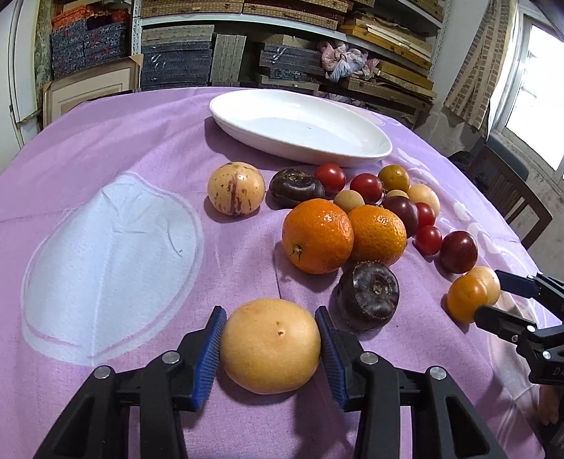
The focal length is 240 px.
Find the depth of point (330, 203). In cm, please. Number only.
14.4

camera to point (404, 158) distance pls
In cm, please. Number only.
35.9

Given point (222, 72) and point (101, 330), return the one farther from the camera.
point (222, 72)

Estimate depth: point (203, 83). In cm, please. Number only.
114.5

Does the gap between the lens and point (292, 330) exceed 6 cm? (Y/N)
Y

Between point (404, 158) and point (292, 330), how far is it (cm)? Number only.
37.5

